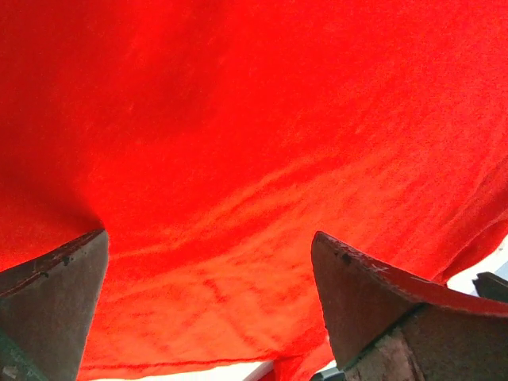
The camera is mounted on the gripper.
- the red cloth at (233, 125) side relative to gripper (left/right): Right.
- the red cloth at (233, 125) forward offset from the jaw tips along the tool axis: 3.7 cm.
